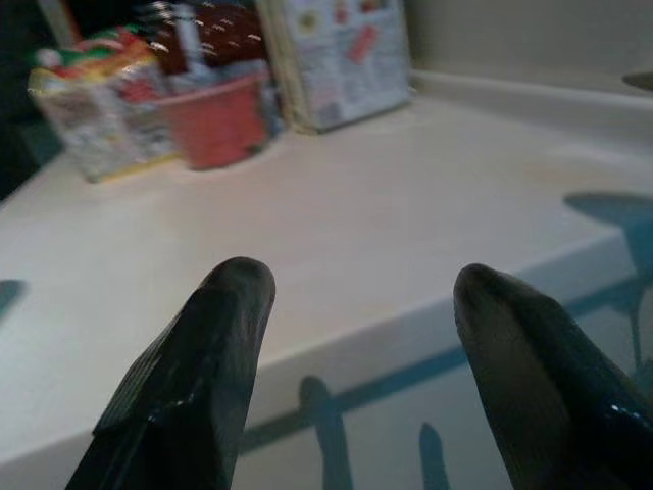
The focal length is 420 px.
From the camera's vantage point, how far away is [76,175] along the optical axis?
570 millimetres

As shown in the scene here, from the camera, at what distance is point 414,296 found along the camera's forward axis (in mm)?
195

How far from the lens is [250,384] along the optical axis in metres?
0.088

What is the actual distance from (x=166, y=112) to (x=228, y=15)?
155mm

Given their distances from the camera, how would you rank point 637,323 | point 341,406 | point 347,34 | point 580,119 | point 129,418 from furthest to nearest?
point 347,34
point 580,119
point 637,323
point 341,406
point 129,418

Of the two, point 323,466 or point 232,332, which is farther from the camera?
point 323,466

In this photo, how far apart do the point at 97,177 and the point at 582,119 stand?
515 millimetres

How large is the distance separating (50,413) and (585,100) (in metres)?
0.377

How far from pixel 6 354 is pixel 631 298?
0.358m

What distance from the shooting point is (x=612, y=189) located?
0.783 feet

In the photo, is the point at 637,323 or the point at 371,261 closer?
the point at 371,261

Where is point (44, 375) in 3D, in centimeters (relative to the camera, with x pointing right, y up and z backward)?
(-14.2, -6.4, -20.2)

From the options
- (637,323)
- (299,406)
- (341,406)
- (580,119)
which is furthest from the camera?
(580,119)

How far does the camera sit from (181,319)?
2.96 inches

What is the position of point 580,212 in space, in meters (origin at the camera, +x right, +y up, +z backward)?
(0.136, 0.018, -0.225)

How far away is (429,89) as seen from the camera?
1.627 feet

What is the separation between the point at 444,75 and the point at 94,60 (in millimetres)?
425

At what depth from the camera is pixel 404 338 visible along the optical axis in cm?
19.3

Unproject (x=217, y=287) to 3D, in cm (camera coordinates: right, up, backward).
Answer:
(-2.3, -0.8, -8.2)

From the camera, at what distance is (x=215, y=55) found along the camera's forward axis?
0.487 metres

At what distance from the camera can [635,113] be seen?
10.52 inches

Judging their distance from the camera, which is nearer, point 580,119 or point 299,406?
point 299,406

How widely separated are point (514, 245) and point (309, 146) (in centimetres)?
28.5
